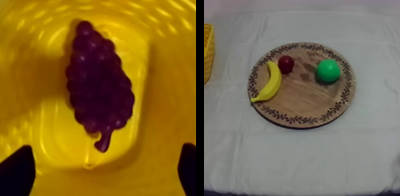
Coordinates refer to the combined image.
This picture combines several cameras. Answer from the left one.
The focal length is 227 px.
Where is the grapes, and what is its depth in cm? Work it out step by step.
Location: (99, 91)
Edge pixels: (69, 97), (124, 72)
Span in pixels = sqrt((124 - 69)^2 + (97 - 72)^2) = 60 px
Real span: about 6.7 cm
Distance = focal length * real span / span in pixels = 227 * 6.7 / 60 = 25.3 cm
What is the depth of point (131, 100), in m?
0.247
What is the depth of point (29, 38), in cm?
21.5
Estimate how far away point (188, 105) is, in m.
0.205
